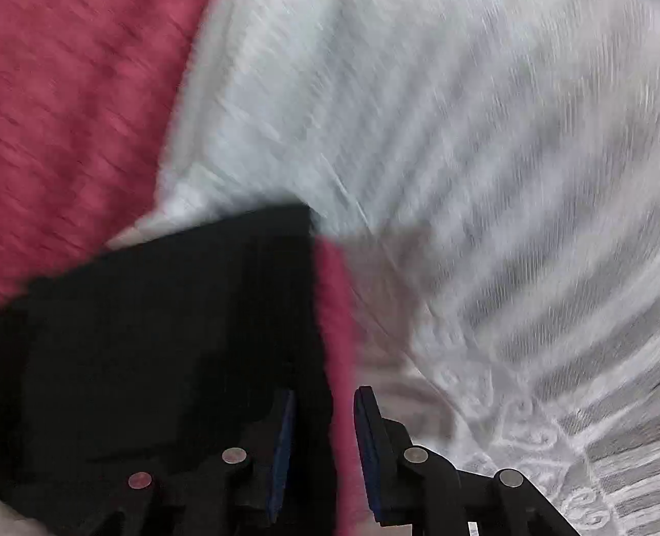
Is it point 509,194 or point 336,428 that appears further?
point 336,428

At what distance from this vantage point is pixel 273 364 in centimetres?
14.2

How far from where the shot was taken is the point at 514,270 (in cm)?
9.4

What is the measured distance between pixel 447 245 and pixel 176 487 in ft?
0.391

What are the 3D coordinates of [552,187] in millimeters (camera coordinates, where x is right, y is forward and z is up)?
(66, 76, 27)

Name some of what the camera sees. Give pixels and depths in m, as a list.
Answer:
- pink folded cloth [339, 340]: 0.147 m
- white patterned bedspread [528, 213]: 0.085 m

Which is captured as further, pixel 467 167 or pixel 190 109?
pixel 190 109

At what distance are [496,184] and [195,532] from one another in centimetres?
12.6

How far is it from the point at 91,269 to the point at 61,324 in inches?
1.81

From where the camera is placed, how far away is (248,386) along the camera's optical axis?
0.138 meters

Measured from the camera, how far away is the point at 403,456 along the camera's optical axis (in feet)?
0.231

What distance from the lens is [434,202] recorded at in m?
0.115

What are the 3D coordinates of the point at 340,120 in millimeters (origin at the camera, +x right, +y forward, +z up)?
(5, 136, 69)

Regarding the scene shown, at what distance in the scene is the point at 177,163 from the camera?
189mm

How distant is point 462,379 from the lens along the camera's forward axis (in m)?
0.123

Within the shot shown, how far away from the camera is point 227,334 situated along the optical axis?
0.152 metres

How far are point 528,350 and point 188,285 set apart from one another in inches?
6.69

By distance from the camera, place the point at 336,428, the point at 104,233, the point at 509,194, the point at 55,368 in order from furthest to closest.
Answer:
the point at 104,233 → the point at 55,368 → the point at 336,428 → the point at 509,194
